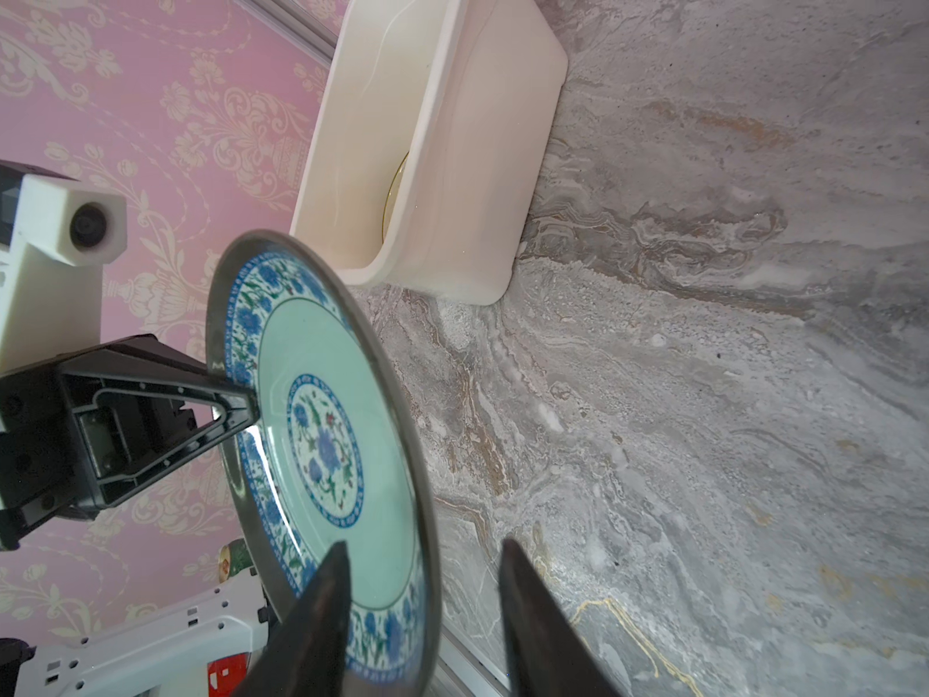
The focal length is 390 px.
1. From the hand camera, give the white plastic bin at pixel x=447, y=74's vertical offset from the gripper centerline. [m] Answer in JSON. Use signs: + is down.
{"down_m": -0.126}
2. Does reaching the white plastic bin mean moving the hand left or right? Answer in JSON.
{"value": "right"}
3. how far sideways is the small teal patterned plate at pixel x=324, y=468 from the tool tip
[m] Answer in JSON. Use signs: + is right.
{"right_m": -0.040}
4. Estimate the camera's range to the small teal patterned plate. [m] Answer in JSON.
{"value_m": 0.162}
